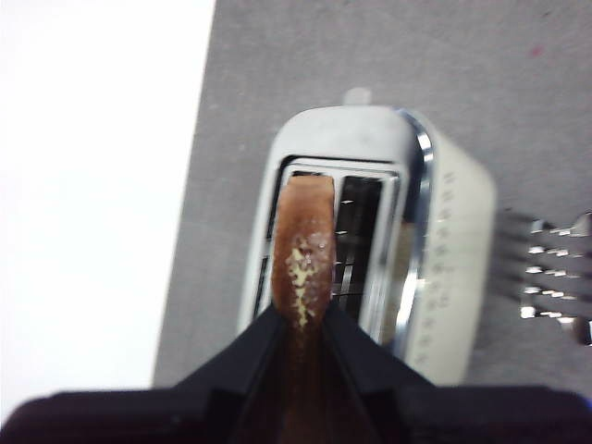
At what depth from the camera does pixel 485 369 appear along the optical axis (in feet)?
1.378

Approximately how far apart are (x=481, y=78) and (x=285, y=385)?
439mm

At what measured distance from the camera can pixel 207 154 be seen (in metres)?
0.724

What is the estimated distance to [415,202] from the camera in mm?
290

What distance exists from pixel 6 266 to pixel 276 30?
1.684ft

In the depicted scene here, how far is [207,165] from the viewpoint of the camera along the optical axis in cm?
72.2

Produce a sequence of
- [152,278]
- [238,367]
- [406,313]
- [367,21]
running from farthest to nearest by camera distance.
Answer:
[152,278]
[367,21]
[406,313]
[238,367]

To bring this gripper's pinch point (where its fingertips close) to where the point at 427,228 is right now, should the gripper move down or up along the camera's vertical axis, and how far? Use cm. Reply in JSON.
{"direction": "up", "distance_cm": 2.3}

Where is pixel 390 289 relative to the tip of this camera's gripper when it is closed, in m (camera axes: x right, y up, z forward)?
(0.061, -0.020, 0.161)

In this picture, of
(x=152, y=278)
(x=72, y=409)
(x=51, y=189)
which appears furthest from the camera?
(x=152, y=278)

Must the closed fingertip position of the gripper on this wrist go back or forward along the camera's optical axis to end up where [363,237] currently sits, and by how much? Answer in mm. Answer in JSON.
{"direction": "forward", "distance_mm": 181}

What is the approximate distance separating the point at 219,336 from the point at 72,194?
0.309m

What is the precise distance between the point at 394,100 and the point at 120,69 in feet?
1.380

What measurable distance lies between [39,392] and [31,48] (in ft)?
1.623

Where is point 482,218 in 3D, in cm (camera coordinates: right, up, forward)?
(16.1, 0.3, 38.0)

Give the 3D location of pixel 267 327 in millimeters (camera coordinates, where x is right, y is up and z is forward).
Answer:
(-9, -27, 106)

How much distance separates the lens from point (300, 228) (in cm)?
10.7

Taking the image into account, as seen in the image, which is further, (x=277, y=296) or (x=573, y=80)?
(x=573, y=80)

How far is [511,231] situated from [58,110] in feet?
1.962

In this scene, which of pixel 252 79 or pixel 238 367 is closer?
pixel 238 367

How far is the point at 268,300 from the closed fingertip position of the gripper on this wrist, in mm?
239

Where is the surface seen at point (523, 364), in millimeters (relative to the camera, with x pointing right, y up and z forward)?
(208, -135, 399)

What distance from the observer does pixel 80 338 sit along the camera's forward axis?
66.8 centimetres

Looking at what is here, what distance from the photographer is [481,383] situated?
1.384 ft

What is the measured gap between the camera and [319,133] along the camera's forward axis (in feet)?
1.146

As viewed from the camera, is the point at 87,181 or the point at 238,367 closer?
the point at 238,367

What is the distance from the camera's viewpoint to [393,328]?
291mm
